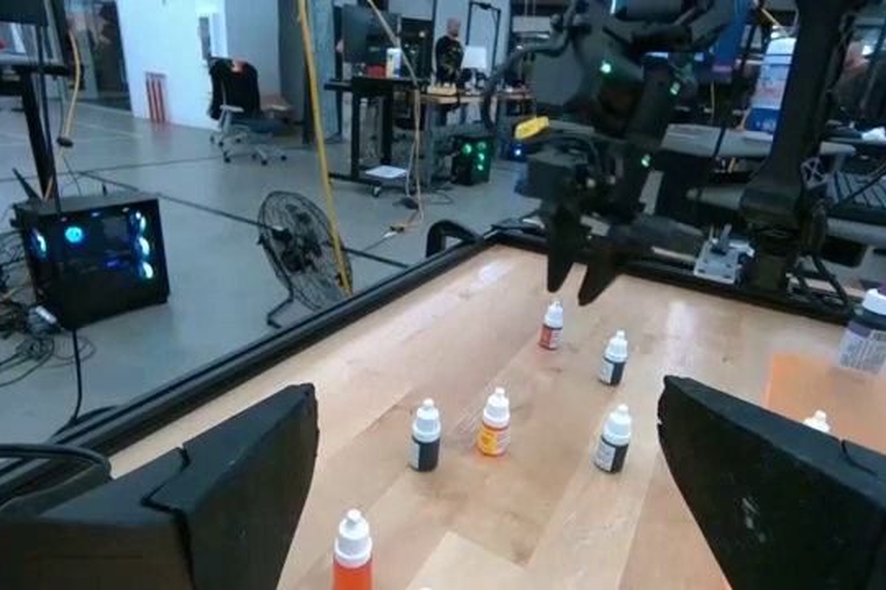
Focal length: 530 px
**Which half, bottom or top, does the tiny white-capped bottle at (x=616, y=354) occupy after the frame is given a three-quarter turn anticlockwise?**
Bottom

**To check whether a tray fits between them, you run a ruler from the orange bottle at (x=353, y=548) toward the tiny white-capped bottle at (x=616, y=354). Which way in the picture does it point, left or right?**
Right

**From the camera's perspective, should a hand pushing the orange bottle at (x=353, y=548) sideways away from the gripper start on its left or right side?**
Right

**Calling sorted(objects, key=lambda o: o.y) on pixel coordinates with y pointing down, which is last, the tiny white-capped bottle at (x=616, y=354) or the orange bottle at (x=353, y=548)?**
The orange bottle

